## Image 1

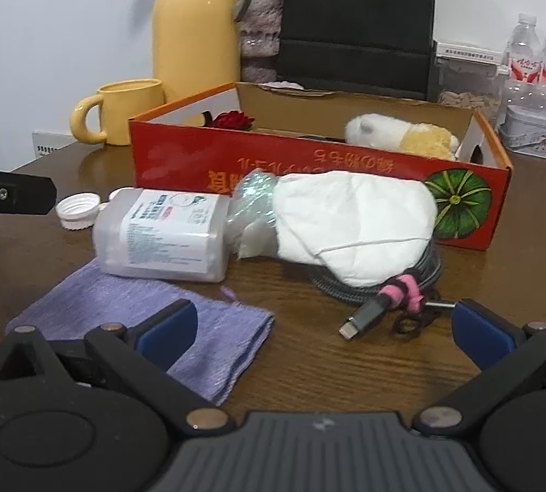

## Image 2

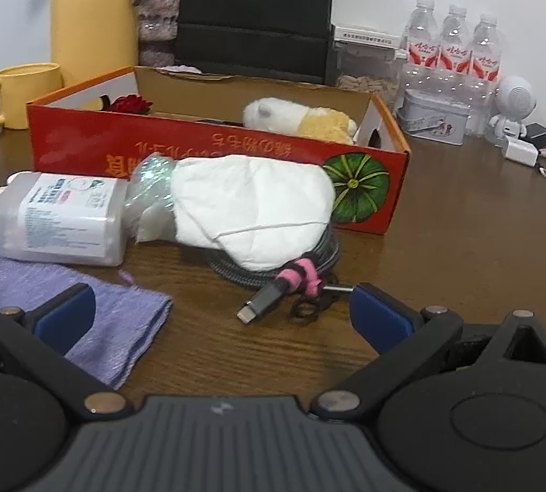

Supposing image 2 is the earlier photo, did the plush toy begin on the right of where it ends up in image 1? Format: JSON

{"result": "no"}

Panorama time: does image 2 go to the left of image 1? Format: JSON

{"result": "no"}

